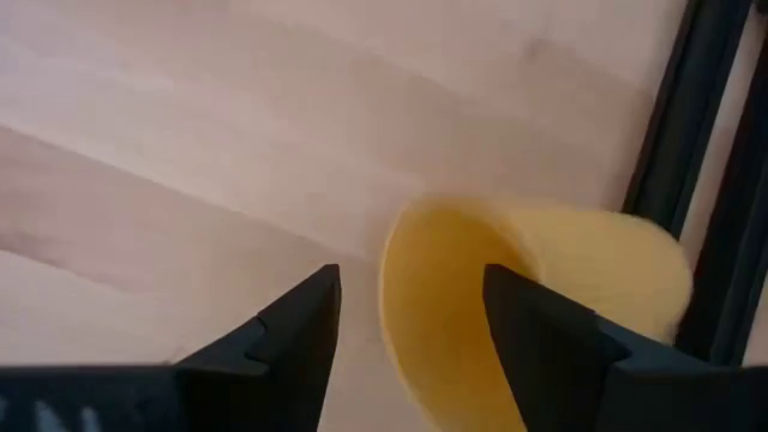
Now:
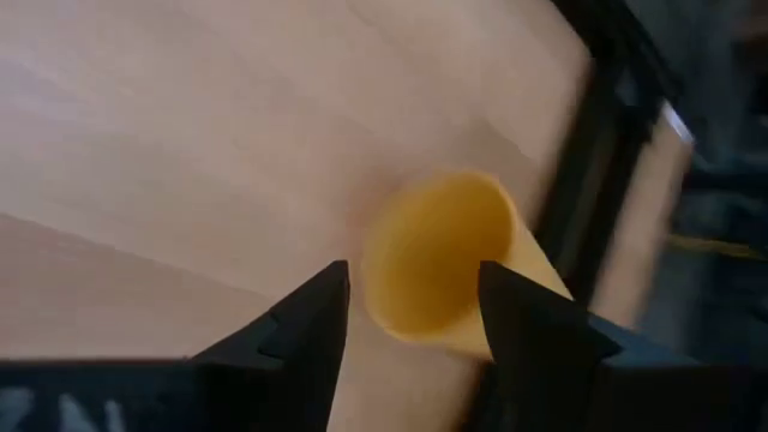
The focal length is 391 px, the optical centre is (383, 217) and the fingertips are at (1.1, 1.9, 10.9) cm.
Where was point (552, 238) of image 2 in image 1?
[666, 196]
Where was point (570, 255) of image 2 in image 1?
[699, 226]
